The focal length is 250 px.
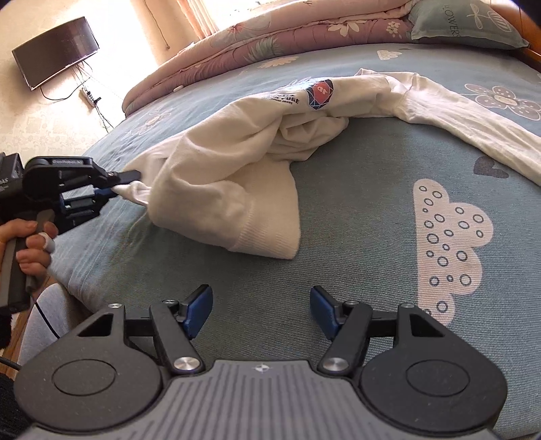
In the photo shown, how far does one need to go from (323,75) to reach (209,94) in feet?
1.27

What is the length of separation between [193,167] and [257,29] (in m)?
0.98

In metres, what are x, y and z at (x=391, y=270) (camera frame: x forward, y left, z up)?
(0.154, -0.088, -0.025)

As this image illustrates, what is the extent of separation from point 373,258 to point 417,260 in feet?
0.11

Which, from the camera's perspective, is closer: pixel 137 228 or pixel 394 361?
pixel 394 361

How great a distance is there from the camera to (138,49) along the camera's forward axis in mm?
1796

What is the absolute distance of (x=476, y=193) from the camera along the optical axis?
6.18 inches

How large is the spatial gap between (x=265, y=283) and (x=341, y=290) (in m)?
0.06

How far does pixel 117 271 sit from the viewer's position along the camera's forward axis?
265 mm

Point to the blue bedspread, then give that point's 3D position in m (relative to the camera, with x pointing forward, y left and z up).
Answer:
(355,203), at (0.204, -0.079, 0.025)

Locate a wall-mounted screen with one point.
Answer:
[55,51]

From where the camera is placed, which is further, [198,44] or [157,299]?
[198,44]

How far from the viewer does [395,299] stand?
141mm

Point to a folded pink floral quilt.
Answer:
(270, 37)

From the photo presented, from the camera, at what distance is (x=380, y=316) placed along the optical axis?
0.08 m

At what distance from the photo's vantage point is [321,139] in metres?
0.25

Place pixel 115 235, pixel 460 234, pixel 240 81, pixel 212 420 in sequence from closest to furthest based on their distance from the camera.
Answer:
pixel 212 420, pixel 460 234, pixel 115 235, pixel 240 81

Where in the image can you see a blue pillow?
(463,23)

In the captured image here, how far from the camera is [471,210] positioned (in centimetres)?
15.1

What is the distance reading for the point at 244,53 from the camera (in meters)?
0.87

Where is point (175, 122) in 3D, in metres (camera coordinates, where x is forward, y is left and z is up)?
(0.600, 0.230, 0.296)
